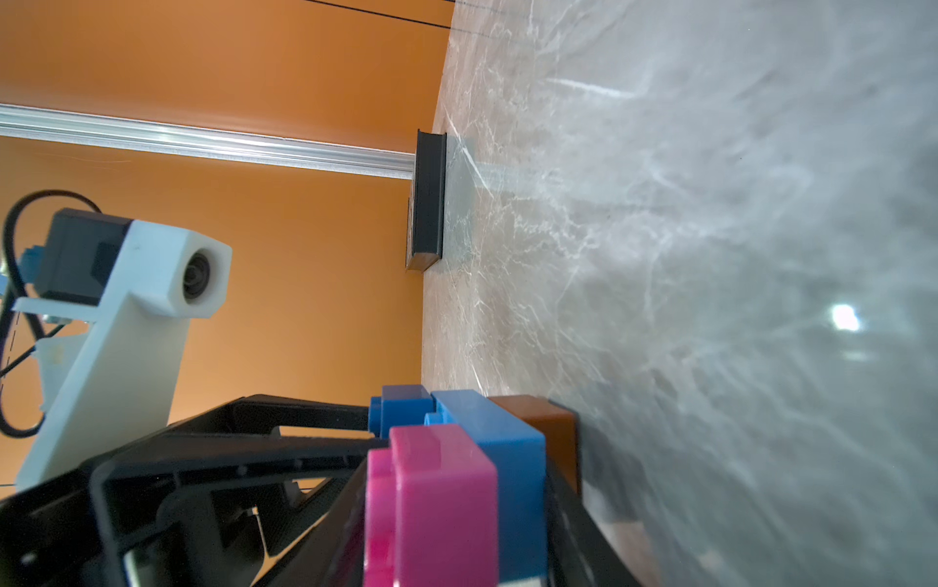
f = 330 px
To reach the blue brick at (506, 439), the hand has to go right.
